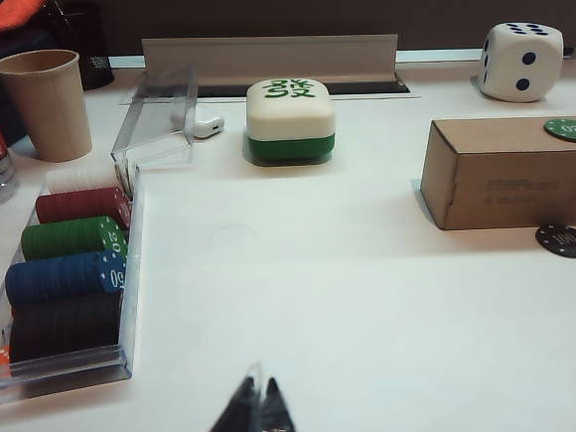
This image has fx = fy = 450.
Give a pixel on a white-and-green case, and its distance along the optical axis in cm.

[290, 121], 41.6 cm

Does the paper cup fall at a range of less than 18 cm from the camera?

nope

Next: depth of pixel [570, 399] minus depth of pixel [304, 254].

about -10.2 cm

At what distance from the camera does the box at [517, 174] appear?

about 32.7 cm

